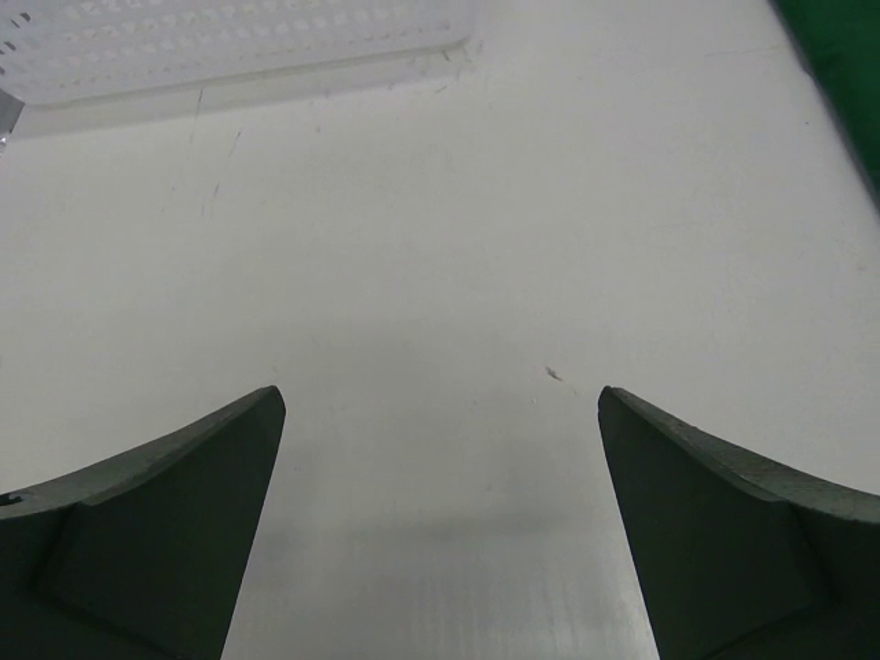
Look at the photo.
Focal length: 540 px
Keeping the camera still, which direction would the green cloth at (835, 33) have to move to be centred left-to-right in the image? Answer left or right.

left

As pictured, is the basket at (65, 51) to the left or the right of the gripper fingers?

left

